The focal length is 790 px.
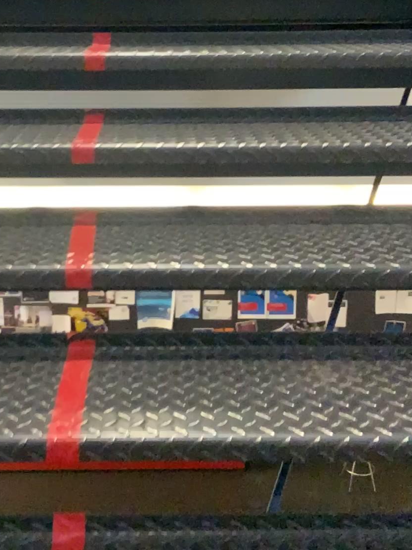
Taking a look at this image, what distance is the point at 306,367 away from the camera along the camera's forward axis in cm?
144

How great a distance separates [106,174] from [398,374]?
2.51 feet

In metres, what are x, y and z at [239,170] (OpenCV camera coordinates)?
(0.07, -0.23, 1.73)

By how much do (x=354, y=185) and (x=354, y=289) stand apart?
404 millimetres

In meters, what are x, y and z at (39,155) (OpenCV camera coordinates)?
(-0.36, -0.26, 1.69)

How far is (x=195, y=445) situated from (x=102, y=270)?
14.8 inches

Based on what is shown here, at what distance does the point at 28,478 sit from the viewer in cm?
124

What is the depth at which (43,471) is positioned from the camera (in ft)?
4.06

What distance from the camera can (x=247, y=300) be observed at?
1466mm

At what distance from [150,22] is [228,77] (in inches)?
13.1

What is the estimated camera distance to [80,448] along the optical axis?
121cm

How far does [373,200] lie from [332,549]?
2.61ft

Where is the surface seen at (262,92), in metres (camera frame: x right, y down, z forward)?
(0.14, -0.46, 1.99)

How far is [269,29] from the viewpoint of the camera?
2.17 m

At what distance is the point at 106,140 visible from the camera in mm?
1695

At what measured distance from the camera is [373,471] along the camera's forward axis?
4.13ft

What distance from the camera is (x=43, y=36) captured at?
212cm
